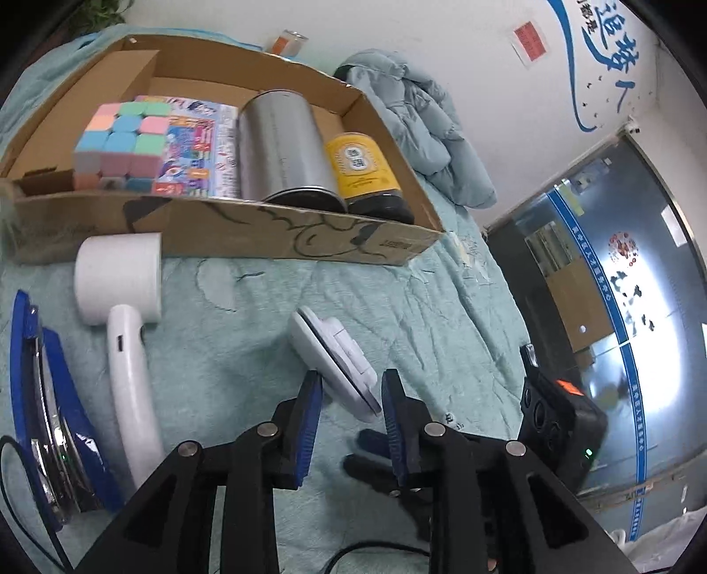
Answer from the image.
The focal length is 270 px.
Input: Distance of point (225,189) relative to the bed at (248,318)?
Output: 10.9 cm
Input: Is it more than 9 cm from the camera to the bed at (248,318)?
Output: yes
Input: Estimate the distance between the camera and point (174,180).
Output: 16.6 cm
Input: Say which is nearer to the lens: point (174,232) or point (331,300).
Output: point (174,232)
Input: Depth reading at point (138,168)?
Output: 10.2 cm
